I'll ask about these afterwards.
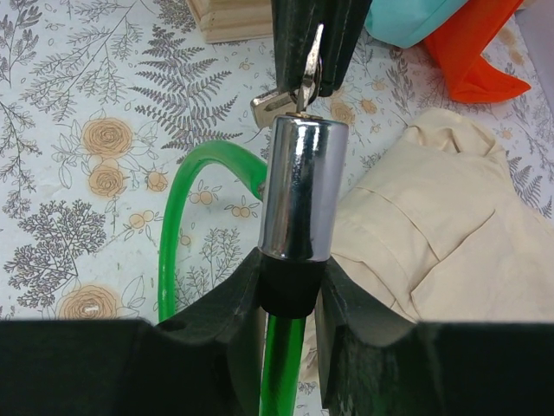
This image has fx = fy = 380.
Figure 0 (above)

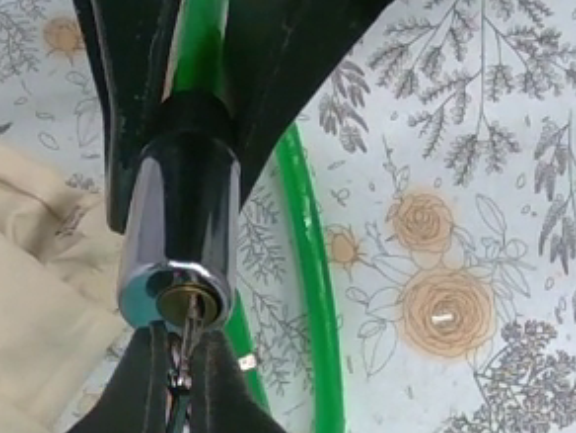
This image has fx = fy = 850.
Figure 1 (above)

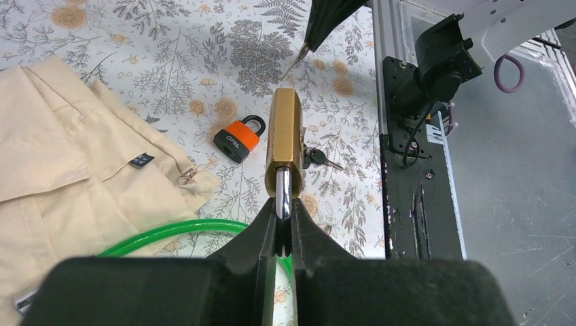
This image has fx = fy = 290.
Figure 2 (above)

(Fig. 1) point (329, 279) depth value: 379 mm
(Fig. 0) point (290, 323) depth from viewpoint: 112 mm
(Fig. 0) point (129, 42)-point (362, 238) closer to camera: point (362, 238)
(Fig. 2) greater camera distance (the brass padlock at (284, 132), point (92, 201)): point (92, 201)
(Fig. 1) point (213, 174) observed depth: 166 mm
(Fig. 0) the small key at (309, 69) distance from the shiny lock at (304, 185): 30 mm
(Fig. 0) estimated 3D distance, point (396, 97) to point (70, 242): 378 mm
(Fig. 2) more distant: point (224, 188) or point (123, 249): point (224, 188)
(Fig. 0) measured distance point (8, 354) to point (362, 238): 287 mm
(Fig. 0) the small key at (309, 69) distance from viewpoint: 98 mm
